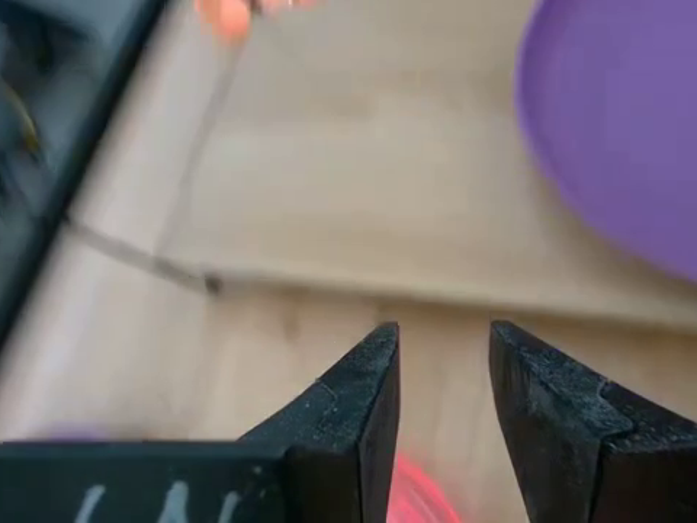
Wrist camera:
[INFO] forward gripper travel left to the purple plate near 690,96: 0.12 metres
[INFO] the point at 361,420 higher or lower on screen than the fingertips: Lower
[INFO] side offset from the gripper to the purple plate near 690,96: Right: 0.11 metres
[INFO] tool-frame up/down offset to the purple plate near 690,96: Up: 0.06 metres
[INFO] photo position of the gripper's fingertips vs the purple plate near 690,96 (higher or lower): Lower
